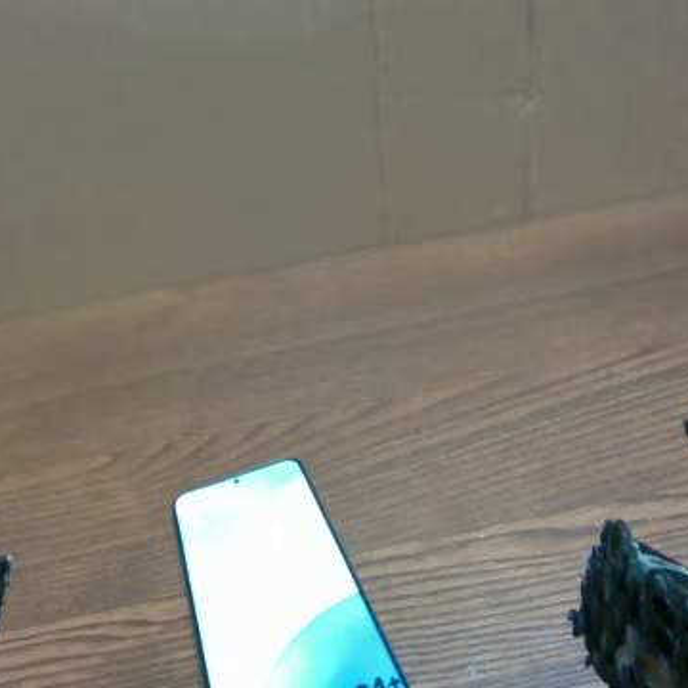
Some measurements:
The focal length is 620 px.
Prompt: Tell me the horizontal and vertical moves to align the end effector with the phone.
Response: Left 0.2 inches / down 6.0 inches.

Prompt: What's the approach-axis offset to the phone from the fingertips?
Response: 4.7 inches.

